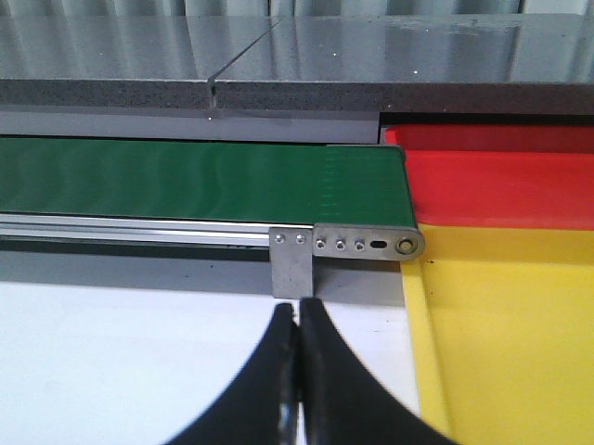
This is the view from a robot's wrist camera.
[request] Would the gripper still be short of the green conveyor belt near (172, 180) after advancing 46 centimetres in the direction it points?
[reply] Nope
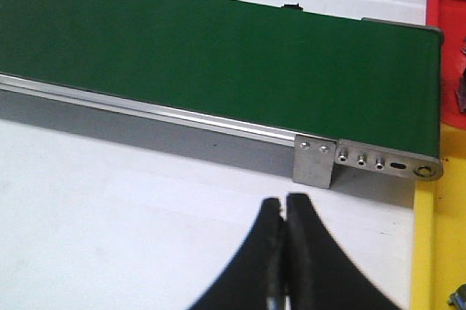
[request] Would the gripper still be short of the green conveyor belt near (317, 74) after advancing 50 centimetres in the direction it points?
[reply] Nope
